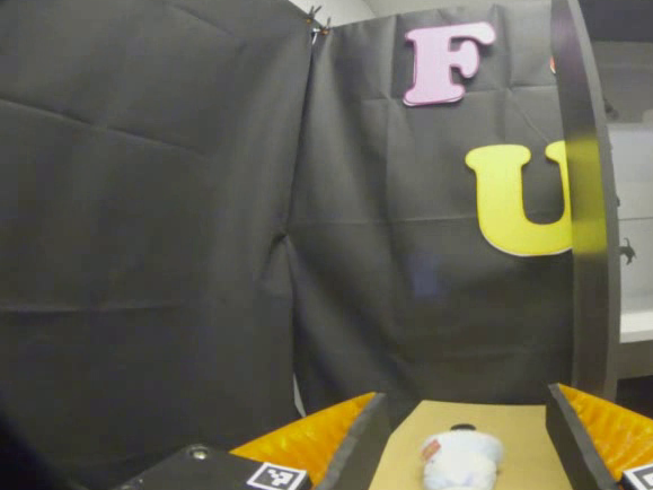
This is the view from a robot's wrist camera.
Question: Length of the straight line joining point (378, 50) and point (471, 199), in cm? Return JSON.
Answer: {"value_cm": 67.1}

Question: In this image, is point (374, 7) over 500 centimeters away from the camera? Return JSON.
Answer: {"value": false}

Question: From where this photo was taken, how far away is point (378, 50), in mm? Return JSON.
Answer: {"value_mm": 1034}

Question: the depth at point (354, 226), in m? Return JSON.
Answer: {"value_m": 0.990}

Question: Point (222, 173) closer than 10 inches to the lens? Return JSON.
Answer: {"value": false}

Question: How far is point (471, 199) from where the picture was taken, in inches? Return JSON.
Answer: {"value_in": 33.0}

